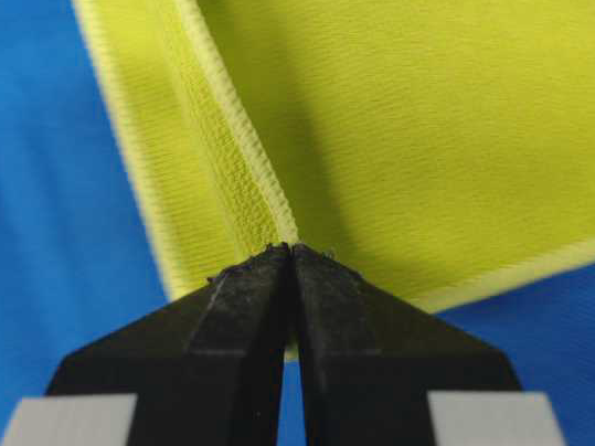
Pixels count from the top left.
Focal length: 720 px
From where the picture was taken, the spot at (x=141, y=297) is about 0.20 meters away.
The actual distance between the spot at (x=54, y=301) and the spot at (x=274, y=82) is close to 0.09 meters.
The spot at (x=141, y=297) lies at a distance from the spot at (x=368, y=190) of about 0.07 meters.
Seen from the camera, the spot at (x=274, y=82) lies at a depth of 0.19 meters.
